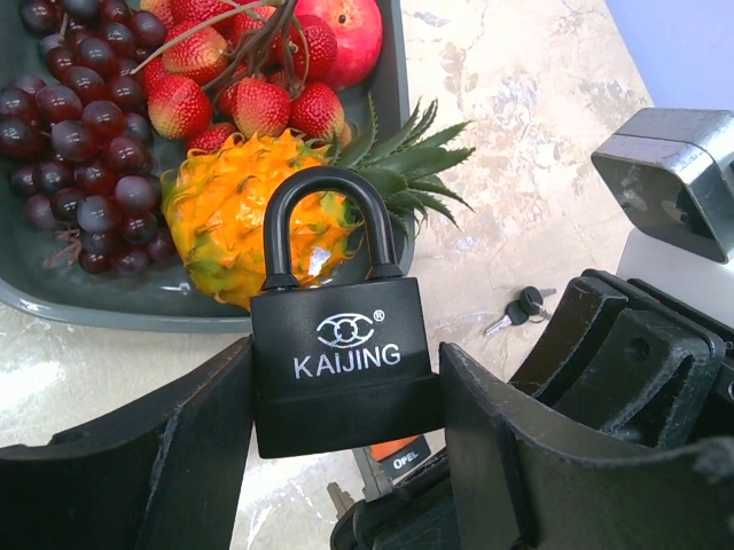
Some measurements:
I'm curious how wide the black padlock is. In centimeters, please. Something like 5.1 cm.
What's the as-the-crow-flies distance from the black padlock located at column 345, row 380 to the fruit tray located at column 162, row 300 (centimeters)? roughly 20.8 cm
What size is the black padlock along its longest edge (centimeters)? 8.6 cm end to end.
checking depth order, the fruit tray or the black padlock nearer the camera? The nearer one is the black padlock.
